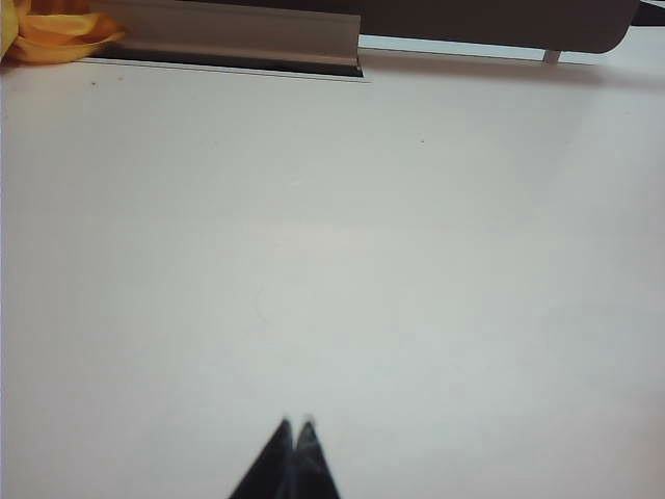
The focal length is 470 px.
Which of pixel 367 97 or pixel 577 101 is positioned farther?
pixel 577 101

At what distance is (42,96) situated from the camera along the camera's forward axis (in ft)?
1.603

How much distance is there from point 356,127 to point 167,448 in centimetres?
37.3

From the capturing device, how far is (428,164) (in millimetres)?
444

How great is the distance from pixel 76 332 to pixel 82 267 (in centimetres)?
5.5

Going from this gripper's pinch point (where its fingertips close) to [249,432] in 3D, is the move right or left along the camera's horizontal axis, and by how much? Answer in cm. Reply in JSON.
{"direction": "left", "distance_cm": 3.3}

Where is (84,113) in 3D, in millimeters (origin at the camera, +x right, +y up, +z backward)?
(-252, 134, -466)

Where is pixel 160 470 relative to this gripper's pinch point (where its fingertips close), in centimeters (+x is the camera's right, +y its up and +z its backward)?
(-6.7, -5.5, -10.5)

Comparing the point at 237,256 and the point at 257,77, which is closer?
the point at 237,256

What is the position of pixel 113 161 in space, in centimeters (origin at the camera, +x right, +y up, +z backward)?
(-19.1, 7.5, -39.9)

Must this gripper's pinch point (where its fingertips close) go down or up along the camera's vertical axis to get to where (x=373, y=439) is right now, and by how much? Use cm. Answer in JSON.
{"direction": "down", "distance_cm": 5.0}

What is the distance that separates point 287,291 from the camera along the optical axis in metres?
0.293

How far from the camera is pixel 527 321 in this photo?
290mm

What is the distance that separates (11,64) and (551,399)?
65.1cm

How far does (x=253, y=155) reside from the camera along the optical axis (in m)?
0.429

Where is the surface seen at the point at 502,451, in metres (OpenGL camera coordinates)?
(0.075, -0.094, -0.221)

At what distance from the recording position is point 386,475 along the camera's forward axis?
0.678ft

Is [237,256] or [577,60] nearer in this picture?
[237,256]

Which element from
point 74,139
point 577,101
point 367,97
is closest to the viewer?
point 74,139

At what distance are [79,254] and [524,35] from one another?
0.698 metres

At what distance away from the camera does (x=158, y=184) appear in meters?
0.376

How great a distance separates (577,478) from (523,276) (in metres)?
0.143

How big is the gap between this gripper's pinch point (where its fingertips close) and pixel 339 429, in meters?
0.135

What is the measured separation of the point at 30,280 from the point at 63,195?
9.4 centimetres

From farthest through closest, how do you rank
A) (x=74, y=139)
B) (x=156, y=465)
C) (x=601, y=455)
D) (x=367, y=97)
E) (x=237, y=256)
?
(x=367, y=97)
(x=74, y=139)
(x=237, y=256)
(x=601, y=455)
(x=156, y=465)

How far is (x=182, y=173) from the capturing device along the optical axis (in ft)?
1.289

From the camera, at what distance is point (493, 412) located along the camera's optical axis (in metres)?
0.237
